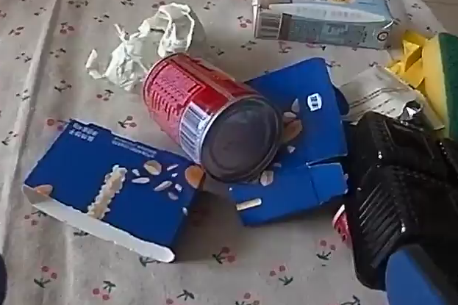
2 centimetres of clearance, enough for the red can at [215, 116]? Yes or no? No.
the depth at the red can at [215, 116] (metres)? 0.222 metres.
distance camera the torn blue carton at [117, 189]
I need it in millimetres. 242 millimetres.
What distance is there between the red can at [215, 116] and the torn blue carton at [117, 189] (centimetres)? 6.8 centimetres.
